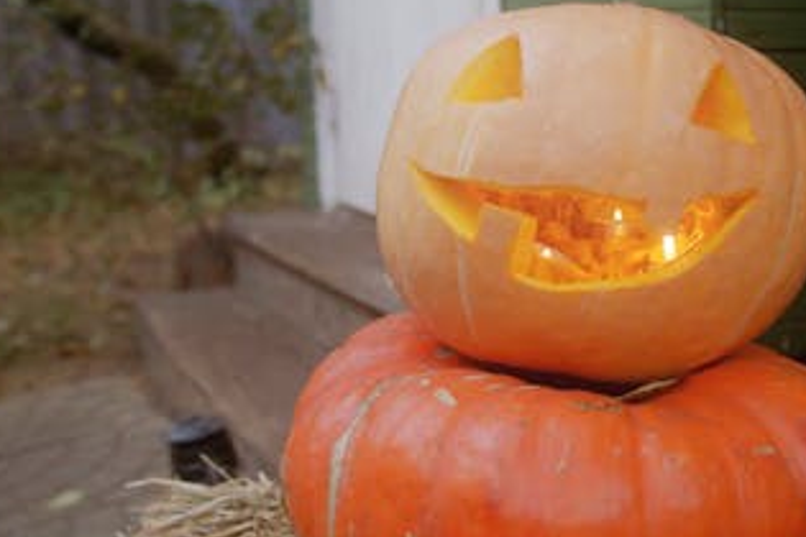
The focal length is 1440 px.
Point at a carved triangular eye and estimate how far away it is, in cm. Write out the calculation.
Position in the image: (722, 108)
Edges: (710, 72), (740, 141)
Span in the image = √((740 − 710)² + (141 − 72)²) = 75 px
True span ≈ 4.7 cm
Depth = focal length × true span ÷ span in the image = 1440 × 4.7 ÷ 75 = 90.2 cm
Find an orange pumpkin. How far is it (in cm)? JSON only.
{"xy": [600, 190], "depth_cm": 84.0}
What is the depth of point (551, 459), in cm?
80.0
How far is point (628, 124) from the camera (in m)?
0.843
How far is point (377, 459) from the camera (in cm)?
83.2
